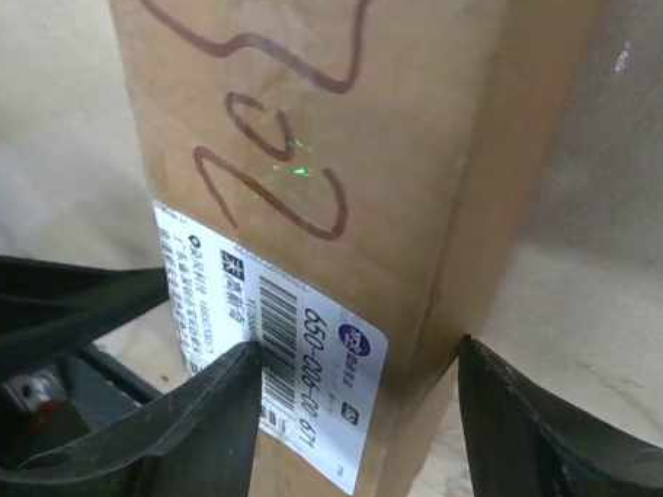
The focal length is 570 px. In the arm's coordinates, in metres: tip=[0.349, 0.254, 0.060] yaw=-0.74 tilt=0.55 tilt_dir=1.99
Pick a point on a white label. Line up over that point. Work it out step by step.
White label: at (323, 355)
Where the gripper would land: (360, 349)
Gap right in the picture ~ 0.000 m
Gap up in the picture ~ 0.012 m
Picture right, in the arm's axes = (cos(yaw), sin(yaw)) = (cos(-0.74), sin(-0.74)) = (0.738, -0.674)
Picture up, in the arm's axes = (-sin(yaw), cos(yaw)) = (0.674, 0.738)
Move = gap right * picture right + gap up * picture up = 0.000 * (0.738, -0.674) + 0.012 * (0.674, 0.738) = (0.008, 0.009) m
Target = tip + move = (0.349, 0.254) + (0.008, 0.009) = (0.357, 0.263) m
Distance to move = sqrt(0.008**2 + 0.009**2) = 0.012 m
Lined up already (within 0.02 m)? 0.012 < 0.02, so yes
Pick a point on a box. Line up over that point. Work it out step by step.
Box: at (349, 89)
Where the gripper would land: (360, 349)
Gap right in the picture ~ 0.010 m
Gap up in the picture ~ 0.075 m
Picture right, in the arm's axes = (cos(yaw), sin(yaw)) = (cos(-0.74), sin(-0.74)) = (0.738, -0.674)
Picture up, in the arm's axes = (-sin(yaw), cos(yaw)) = (0.674, 0.738)
Move = gap right * picture right + gap up * picture up = 0.010 * (0.738, -0.674) + 0.075 * (0.674, 0.738) = (0.058, 0.049) m
Target = tip + move = (0.349, 0.254) + (0.058, 0.049) = (0.407, 0.303) m
Distance to move = sqrt(0.058**2 + 0.049**2) = 0.076 m
Lined up already (within 0.02 m)? 0.076 >= 0.02, so no
